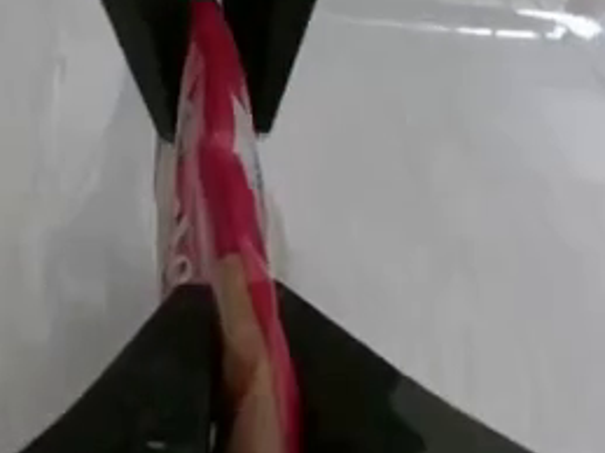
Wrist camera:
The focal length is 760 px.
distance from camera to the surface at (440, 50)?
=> 15.8 inches
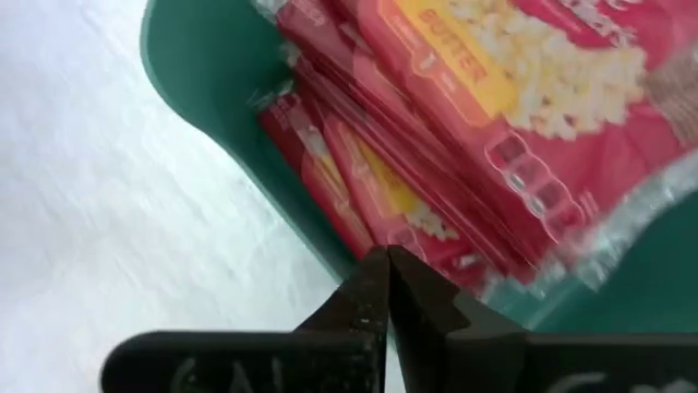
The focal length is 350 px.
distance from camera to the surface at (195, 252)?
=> 9.4 inches
